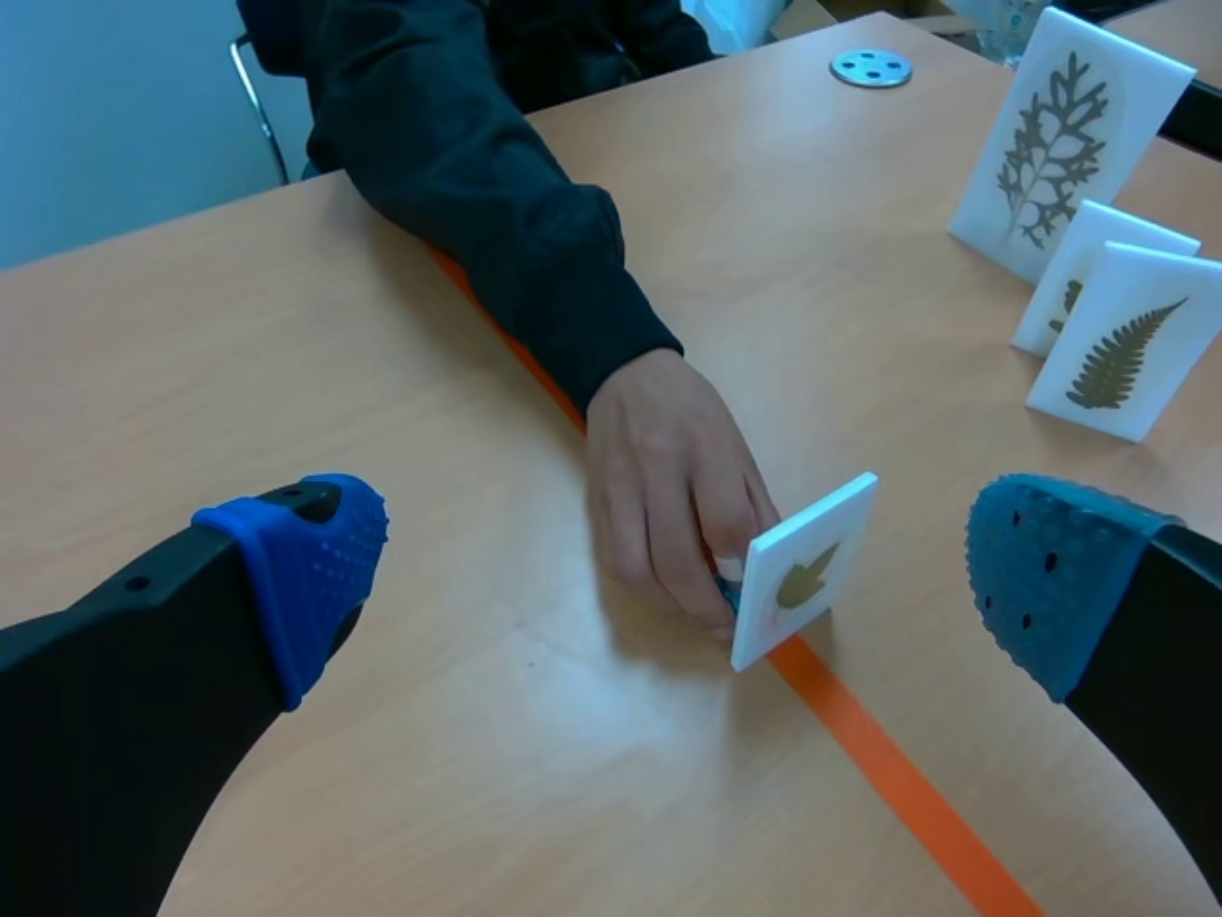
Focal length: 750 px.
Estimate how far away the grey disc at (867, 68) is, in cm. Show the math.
Physical size ≈ 7.0 cm
Endpoints: (831, 68), (911, 68)
Size in pixels = 911 - 831 = 80 px
Distance = focal length × physical size / size in pixels = 750 × 7.0 / 80 = 65.6 cm
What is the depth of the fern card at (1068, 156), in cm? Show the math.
Physical size ≈ 8.6 cm
Endpoints: (995, 124), (1125, 181)
Size in pixels = √((1125 - 995)² + (181 - 124)²) = 142 px
Distance = focal length × physical size / size in pixels = 750 × 8.6 / 142 = 45.4 cm
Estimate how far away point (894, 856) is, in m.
0.29
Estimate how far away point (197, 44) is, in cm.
86.3
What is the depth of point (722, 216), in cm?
52.7
